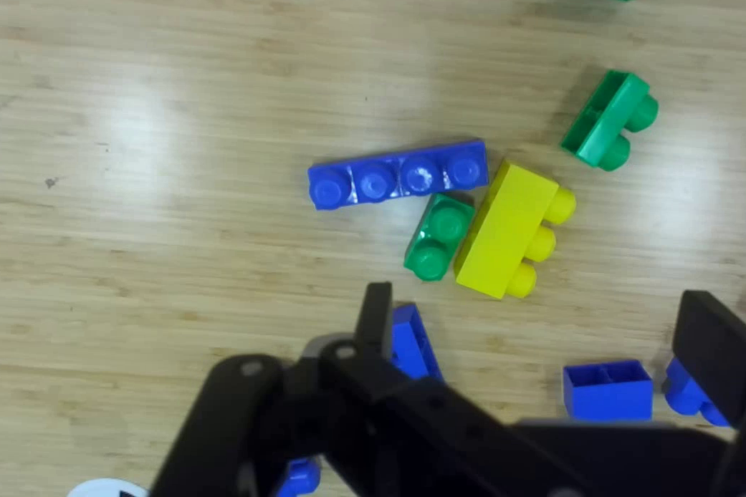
If the aim is to nudge the small blue block at <375, 179> so it ends up further from the yellow brick at <509, 236>, should the gripper contact the small blue block at <375, 179> on its right or left side from the camera's perspective?
Answer: right
Suppose a pointer is wrongly resting on the yellow brick at <509, 236> instead of the small blue block at <375, 179>. To fix it, should it slide right or left in the picture?
Answer: left
